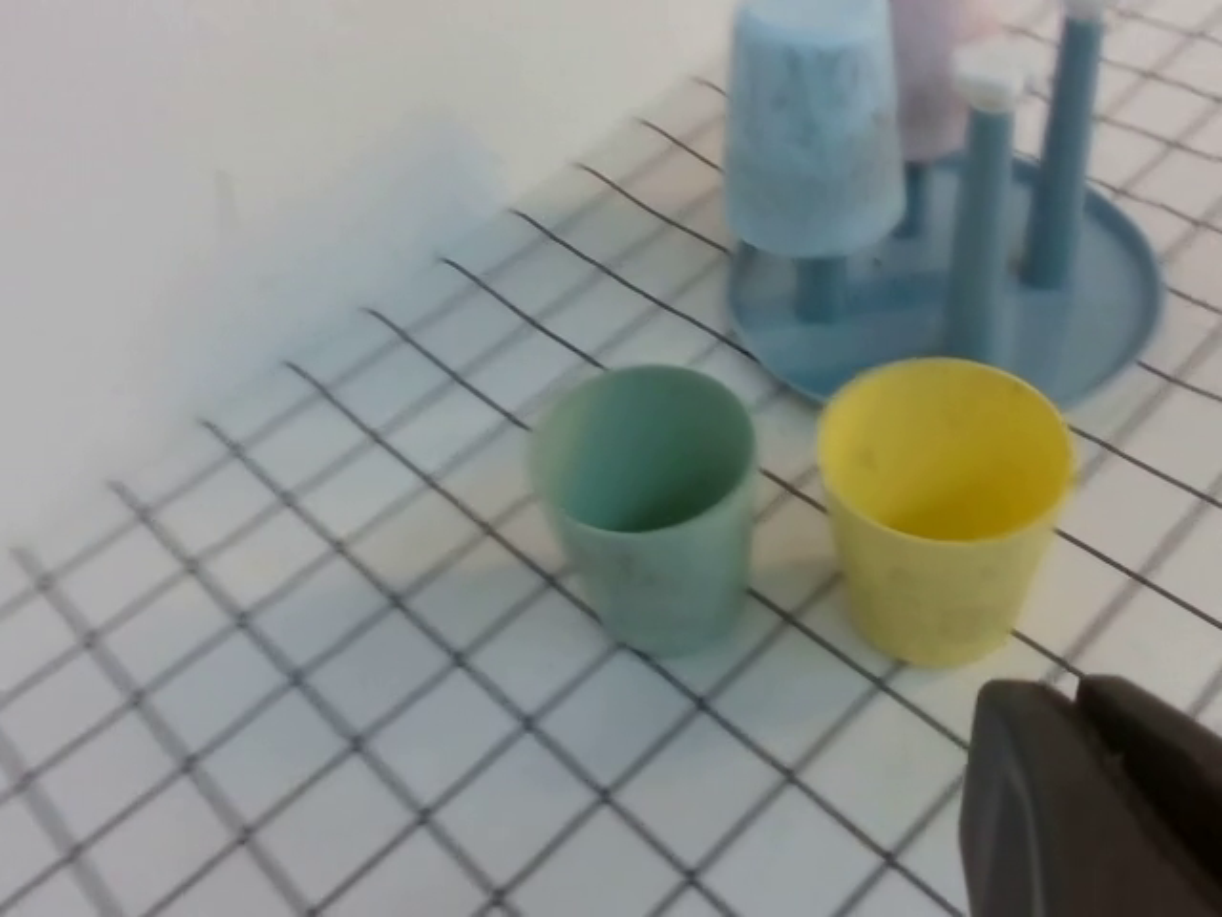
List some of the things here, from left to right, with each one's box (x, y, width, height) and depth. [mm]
1. green cup: [529, 367, 227, 288], 434 mm
2. light blue cup: [726, 0, 179, 260], 462 mm
3. yellow cup: [817, 357, 258, 310], 410 mm
4. pink cup: [892, 0, 107, 162], 493 mm

